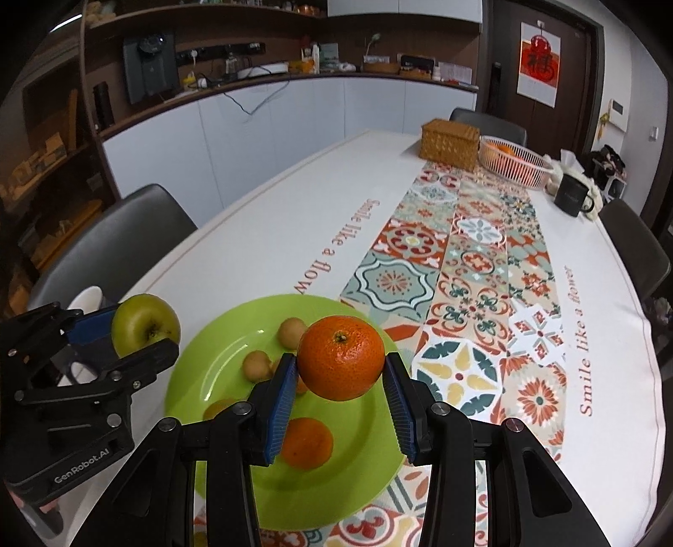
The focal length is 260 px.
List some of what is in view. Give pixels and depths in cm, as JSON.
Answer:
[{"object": "large orange", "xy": [341, 358], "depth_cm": 10.7}, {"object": "apple", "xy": [145, 325], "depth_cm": 12.1}, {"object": "patterned runner", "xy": [471, 274], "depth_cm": 31.3}]

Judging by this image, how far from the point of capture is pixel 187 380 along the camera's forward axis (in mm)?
202

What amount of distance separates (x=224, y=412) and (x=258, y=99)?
4.082 ft

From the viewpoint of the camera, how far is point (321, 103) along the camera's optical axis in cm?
127.8

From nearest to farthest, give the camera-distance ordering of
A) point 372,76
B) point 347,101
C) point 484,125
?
point 484,125
point 372,76
point 347,101

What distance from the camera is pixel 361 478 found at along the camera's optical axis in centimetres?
15.1

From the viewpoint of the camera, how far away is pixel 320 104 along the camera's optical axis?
4.154 ft

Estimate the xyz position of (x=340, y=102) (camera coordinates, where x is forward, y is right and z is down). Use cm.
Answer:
(142.6, -0.1, -126.3)

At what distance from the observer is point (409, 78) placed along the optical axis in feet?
3.956

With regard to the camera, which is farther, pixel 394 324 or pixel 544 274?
pixel 544 274

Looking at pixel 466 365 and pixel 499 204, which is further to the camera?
pixel 499 204

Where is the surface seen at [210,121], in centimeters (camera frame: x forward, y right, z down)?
(74.4, -49.8, -64.2)

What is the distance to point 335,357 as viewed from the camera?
0.352 ft

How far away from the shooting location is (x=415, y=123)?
4.626 feet

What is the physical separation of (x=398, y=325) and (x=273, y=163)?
3.893 ft

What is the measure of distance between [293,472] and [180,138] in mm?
1001

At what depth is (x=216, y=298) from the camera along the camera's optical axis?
0.295 meters

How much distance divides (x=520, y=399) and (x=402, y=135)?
918mm
